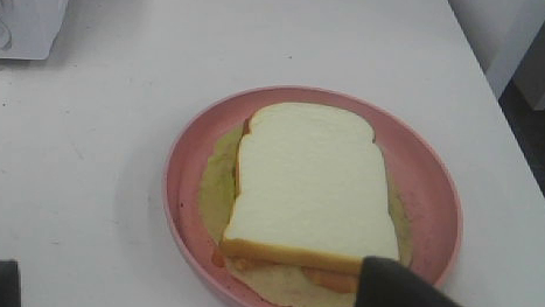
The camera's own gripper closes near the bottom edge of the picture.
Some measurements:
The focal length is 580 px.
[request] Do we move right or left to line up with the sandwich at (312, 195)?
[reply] right
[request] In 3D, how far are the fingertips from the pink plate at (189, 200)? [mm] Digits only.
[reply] 295
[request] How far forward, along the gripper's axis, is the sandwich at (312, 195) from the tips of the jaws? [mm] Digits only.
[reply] 237
